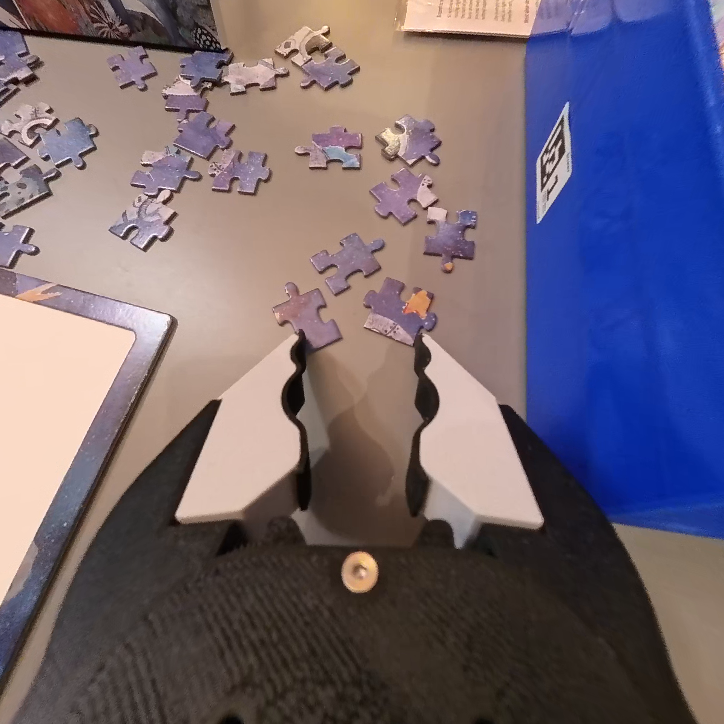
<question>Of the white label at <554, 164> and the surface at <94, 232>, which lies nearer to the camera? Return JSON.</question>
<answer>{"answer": "white label at <554, 164>"}</answer>
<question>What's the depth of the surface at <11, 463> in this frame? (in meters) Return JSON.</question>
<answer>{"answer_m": 0.145}</answer>
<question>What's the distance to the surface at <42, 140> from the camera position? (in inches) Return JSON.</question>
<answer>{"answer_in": 7.9}</answer>
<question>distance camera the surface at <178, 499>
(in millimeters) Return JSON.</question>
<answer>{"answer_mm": 64}</answer>
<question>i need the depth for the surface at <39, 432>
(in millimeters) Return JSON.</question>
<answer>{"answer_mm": 148}</answer>
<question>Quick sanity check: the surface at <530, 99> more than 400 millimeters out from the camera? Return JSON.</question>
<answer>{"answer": false}</answer>
